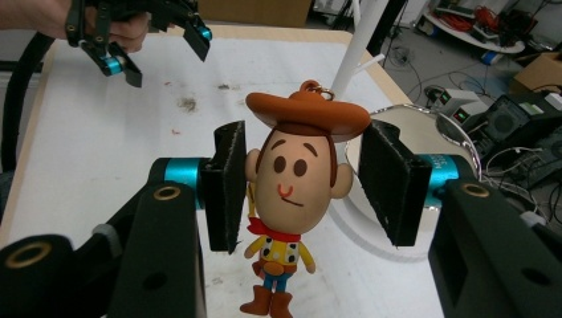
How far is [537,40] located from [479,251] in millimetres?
3663

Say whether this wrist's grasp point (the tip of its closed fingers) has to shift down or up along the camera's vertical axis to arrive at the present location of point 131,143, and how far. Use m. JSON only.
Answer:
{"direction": "up", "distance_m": 0.024}

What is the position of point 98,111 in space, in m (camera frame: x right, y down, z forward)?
(-0.223, -0.057, 0.351)

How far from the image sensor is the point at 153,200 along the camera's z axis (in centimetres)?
6.9

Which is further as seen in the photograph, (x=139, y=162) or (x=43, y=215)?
(x=139, y=162)

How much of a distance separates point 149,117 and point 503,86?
2786mm

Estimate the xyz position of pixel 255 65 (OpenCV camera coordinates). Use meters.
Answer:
(-0.043, -0.157, 0.486)

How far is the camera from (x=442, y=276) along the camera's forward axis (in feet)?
0.241

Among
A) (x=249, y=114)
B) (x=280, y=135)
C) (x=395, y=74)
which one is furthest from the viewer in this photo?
(x=395, y=74)

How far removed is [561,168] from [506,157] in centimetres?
21.2

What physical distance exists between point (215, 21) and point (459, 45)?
7.268 ft

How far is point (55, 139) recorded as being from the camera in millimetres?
313

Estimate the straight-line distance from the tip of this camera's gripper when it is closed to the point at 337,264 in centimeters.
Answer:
20.9

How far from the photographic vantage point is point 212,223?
3.31 inches

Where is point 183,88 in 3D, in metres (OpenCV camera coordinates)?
(-0.139, -0.101, 0.412)

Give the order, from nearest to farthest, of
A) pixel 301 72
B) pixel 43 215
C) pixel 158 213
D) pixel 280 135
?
1. pixel 158 213
2. pixel 280 135
3. pixel 43 215
4. pixel 301 72

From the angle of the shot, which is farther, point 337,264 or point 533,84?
point 533,84

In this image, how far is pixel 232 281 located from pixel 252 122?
8.32 inches

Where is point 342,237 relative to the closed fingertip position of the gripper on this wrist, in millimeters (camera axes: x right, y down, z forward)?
(58, 79, 199)

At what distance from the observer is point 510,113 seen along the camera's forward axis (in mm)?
1296

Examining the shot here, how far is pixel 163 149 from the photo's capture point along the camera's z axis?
33.6 cm

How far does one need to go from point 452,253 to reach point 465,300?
12 mm

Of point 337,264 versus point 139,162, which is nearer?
point 337,264

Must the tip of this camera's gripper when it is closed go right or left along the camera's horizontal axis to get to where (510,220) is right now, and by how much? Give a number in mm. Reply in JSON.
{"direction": "right", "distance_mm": 41}

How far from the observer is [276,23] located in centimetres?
200.9

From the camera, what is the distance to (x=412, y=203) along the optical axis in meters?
0.081

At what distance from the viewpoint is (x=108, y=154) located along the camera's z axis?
31.6cm
